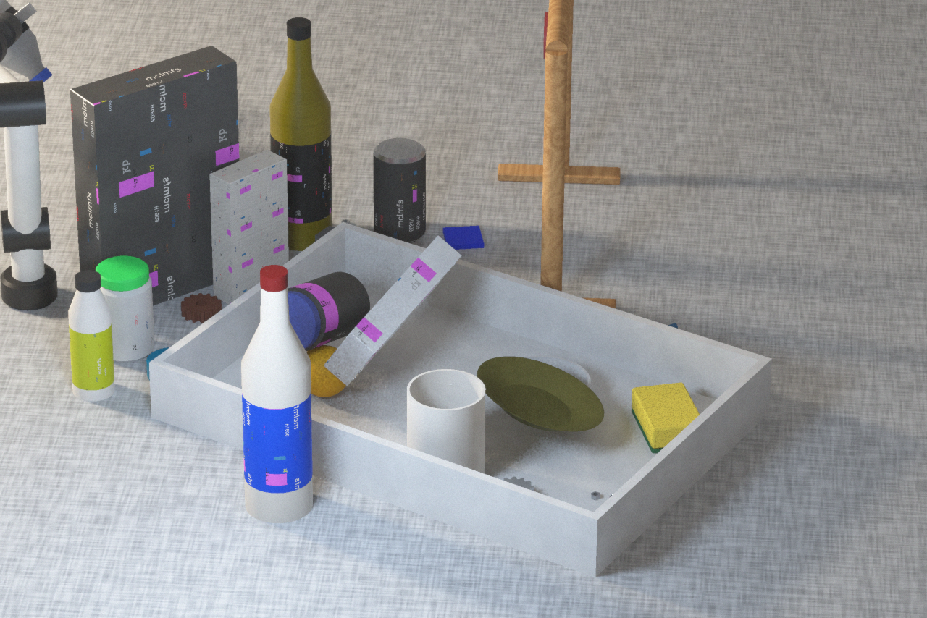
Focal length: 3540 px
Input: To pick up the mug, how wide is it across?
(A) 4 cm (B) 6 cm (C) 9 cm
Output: (C) 9 cm
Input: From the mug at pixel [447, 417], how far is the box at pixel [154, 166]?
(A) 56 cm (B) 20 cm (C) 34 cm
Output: (A) 56 cm
